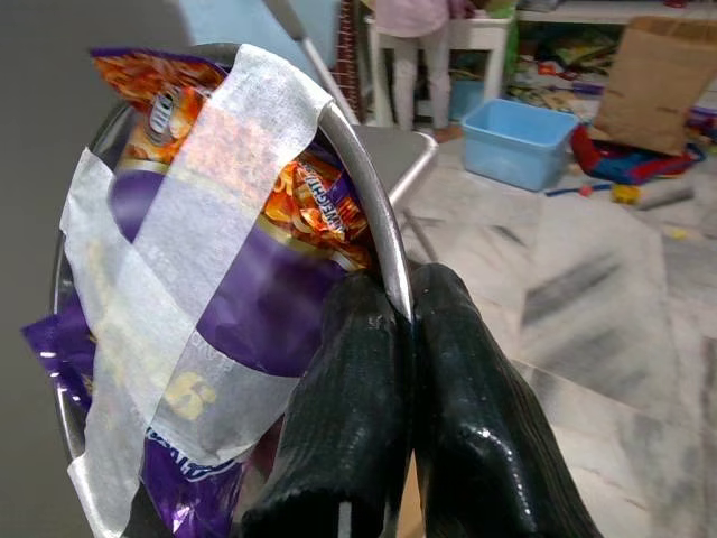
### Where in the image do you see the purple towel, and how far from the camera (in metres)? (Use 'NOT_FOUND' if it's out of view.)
NOT_FOUND

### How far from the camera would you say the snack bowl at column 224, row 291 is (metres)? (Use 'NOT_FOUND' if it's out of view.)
Estimated at 0.110 metres.

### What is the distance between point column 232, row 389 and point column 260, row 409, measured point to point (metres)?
Straight line: 0.009 metres.

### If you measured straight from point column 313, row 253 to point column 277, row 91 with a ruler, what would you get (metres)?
That's roughly 0.037 metres.

